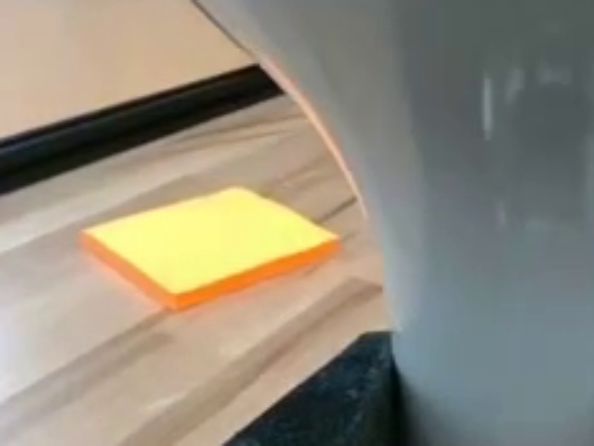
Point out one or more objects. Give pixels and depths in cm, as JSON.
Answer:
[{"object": "frosted white lightbulb", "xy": [551, 67], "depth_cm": 5.9}]

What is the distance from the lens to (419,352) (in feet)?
0.285

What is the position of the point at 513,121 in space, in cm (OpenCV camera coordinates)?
(1.7, -0.8, 6.3)

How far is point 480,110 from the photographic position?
0.209 feet

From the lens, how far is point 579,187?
0.067 meters

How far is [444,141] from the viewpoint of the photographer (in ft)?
0.221

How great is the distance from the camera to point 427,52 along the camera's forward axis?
61mm

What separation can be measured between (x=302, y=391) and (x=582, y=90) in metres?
0.044

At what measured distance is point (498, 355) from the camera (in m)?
0.081

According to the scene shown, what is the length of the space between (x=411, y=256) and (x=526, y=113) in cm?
2.2

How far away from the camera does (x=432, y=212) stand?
74mm

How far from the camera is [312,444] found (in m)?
0.073

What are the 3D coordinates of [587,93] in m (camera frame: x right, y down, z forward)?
(0.022, -0.010, 0.060)
